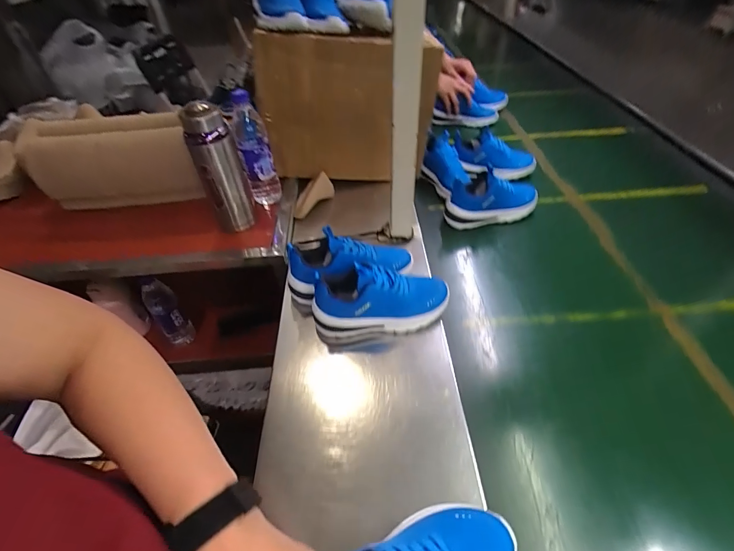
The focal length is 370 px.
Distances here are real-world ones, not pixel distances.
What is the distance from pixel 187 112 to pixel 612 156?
1117 millimetres

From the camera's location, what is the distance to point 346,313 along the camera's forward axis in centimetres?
55.4

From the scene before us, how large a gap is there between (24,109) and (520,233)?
1.92 meters

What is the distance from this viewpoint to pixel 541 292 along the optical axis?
0.67m

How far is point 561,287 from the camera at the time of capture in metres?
0.67

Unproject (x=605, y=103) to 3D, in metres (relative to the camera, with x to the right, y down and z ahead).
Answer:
(0.732, -0.528, 1.127)

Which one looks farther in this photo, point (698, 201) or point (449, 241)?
point (698, 201)

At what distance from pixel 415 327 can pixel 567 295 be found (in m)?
0.29

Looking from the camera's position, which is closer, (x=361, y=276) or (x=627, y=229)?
(x=361, y=276)

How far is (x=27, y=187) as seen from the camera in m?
0.89

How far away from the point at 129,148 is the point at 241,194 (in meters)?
0.28

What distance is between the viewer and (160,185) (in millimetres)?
819

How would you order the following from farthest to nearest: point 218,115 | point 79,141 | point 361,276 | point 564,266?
point 79,141, point 564,266, point 218,115, point 361,276

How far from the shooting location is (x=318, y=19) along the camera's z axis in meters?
0.72

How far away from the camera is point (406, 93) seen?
607mm

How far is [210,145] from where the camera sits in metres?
0.63

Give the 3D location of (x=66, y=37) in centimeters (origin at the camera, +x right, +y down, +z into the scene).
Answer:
(-128.0, -101.1, 156.0)

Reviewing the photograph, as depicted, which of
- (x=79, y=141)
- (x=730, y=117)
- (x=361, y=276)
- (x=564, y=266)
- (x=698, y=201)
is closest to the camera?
(x=361, y=276)

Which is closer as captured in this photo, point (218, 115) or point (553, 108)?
point (218, 115)

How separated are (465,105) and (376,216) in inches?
22.50

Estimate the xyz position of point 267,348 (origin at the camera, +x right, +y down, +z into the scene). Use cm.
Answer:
(-27.7, 20.2, 101.9)

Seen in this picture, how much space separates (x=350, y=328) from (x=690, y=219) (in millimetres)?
1087

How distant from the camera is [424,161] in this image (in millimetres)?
916
